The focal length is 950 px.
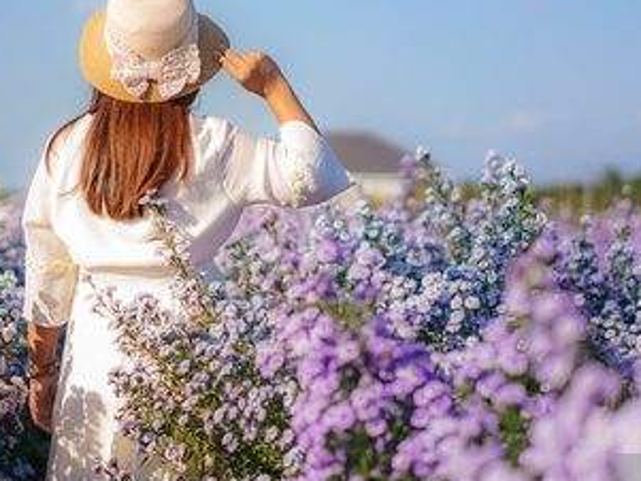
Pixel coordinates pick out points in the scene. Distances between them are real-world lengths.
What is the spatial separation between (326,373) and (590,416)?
0.60m

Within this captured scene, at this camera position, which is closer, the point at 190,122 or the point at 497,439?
the point at 497,439

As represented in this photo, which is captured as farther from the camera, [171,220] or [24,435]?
[24,435]

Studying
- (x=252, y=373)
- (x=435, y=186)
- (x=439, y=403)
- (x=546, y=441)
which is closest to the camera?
(x=546, y=441)

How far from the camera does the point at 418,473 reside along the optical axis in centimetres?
202

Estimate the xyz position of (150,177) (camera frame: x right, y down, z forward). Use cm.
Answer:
(-53, -19, 288)

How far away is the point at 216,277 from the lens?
3.14m

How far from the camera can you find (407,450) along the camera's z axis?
6.66ft

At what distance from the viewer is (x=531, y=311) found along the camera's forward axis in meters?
2.02

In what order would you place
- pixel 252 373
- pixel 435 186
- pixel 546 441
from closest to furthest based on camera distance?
pixel 546 441, pixel 252 373, pixel 435 186

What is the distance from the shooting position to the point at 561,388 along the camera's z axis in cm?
234

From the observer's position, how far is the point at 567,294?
12.8 feet

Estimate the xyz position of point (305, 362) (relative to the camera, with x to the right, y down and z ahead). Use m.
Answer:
(-0.03, 0.27, 2.11)

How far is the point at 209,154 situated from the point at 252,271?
21.7 inches

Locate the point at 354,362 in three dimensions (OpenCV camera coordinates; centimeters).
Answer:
(7, 27, 213)

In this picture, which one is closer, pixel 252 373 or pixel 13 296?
pixel 252 373

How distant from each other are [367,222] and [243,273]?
82 cm

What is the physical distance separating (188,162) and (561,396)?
1.31m

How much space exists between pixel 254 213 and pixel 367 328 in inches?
231

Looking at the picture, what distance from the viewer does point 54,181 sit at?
3.03 meters

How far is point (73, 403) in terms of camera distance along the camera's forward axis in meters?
3.09

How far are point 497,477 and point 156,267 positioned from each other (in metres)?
1.76

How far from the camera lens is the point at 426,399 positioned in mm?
2072
